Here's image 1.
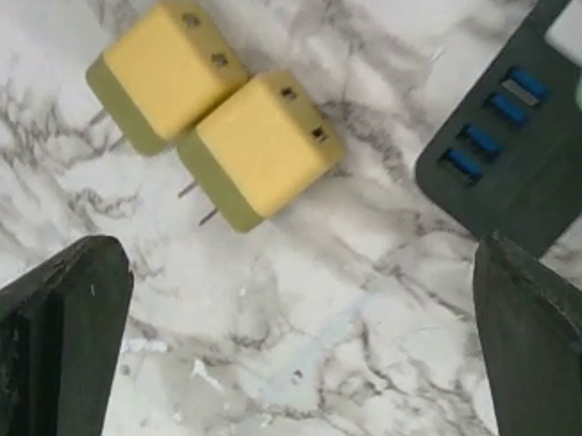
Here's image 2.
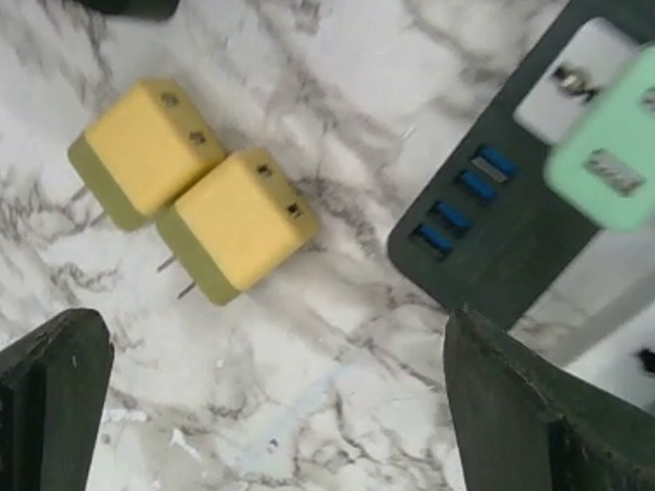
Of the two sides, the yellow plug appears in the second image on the left.
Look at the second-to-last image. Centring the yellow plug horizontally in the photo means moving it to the right.
